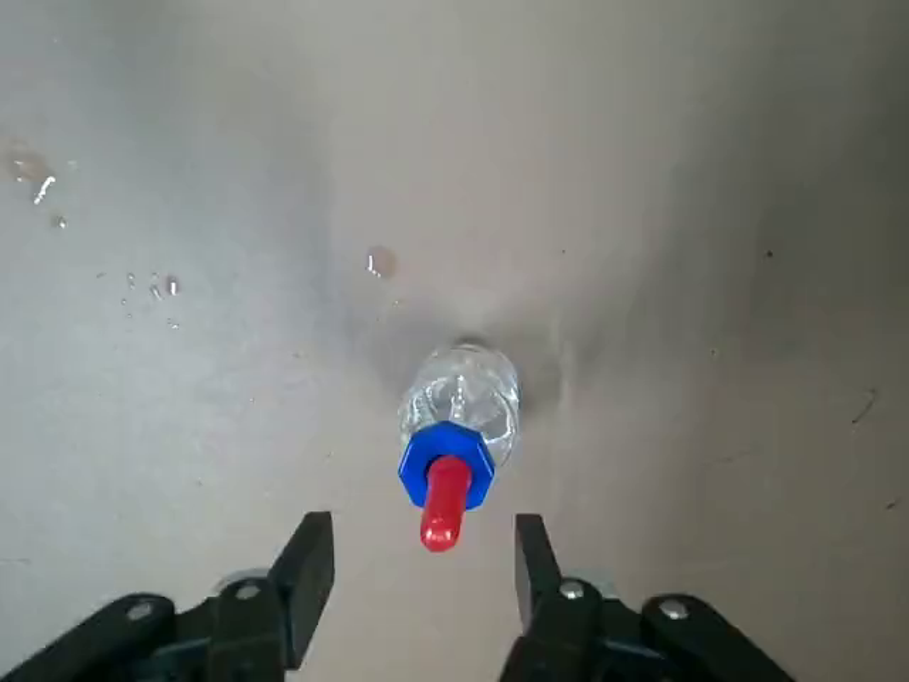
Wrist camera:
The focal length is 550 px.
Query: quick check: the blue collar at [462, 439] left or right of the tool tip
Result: I'm going with right.
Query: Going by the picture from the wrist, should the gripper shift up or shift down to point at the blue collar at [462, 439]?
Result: It's up.
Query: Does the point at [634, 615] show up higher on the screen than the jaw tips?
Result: No.
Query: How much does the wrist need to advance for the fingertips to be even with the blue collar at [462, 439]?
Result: About 4.9 cm.
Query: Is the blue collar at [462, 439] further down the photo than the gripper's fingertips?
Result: No.
